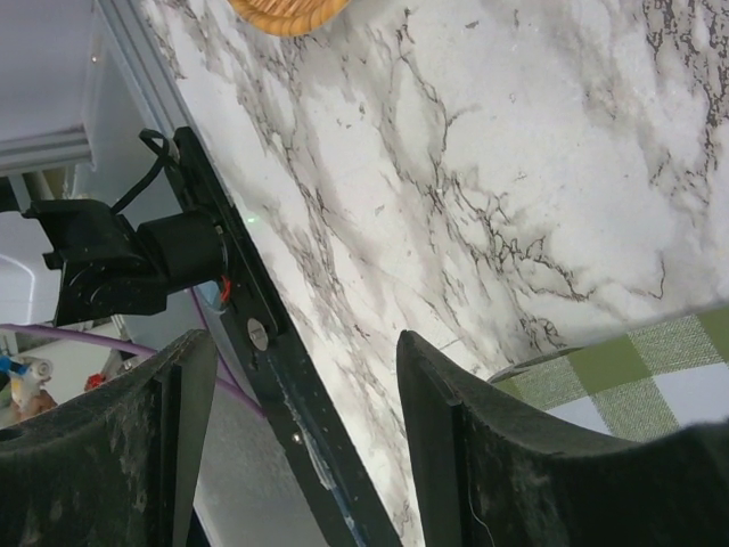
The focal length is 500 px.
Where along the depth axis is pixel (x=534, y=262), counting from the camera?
It's roughly 22.0 centimetres from the lens.

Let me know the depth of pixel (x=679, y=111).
16.6 centimetres or so.

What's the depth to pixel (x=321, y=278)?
That's 33.9 centimetres.

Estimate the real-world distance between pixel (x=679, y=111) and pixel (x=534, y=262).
Looks like 7.7 centimetres.

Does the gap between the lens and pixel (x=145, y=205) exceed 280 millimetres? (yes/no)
yes

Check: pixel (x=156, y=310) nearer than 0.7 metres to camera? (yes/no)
yes

